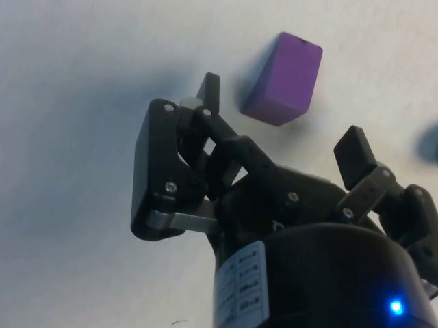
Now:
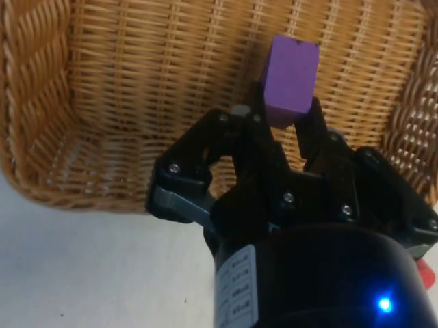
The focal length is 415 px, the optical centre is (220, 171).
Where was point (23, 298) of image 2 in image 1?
[169, 78]
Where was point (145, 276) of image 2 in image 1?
[336, 88]
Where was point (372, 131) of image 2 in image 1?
out of view
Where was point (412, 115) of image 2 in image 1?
out of view
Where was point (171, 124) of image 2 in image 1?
out of view
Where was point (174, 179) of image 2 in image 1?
moved
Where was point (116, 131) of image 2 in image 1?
out of view
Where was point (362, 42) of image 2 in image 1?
out of view
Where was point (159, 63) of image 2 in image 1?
out of view
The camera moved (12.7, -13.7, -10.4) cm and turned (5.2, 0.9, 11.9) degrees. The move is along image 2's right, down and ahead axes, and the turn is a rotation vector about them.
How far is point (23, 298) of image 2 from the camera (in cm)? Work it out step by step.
Match in image 1: (169, 78)
Lens distortion: small
Corrected for the turn = (169, 78) rotated by (-5.2, -0.9, -11.9) degrees = (149, 129)
Disparity in y = 129 - 298 = -169 px
Pixels from centre = 129 - 171 = -42 px
Depth = (focal length * move down - pixels from centre * move ahead) / disparity = (415 * (-13.7) - (-42) * (-10.4)) / (-169) = (-5685.5 - 436.8) / (-169) = -6122.3 / (-169) = 36.2 cm
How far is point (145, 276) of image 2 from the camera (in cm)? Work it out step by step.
Match in image 1: (336, 88)
Lens distortion: small
Corrected for the turn = (336, 88) rotated by (-5.2, -0.9, -11.9) degrees = (312, 106)
Disparity in y = 106 - 276 = -170 px
Pixels from centre = 106 - 171 = -65 px
Depth = (focal length * move down - pixels from centre * move ahead) / disparity = (415 * (-13.7) - (-65) * (-10.4)) / (-170) = (-5685.5 - 676) / (-170) = -6361.5 / (-170) = 37.4 cm
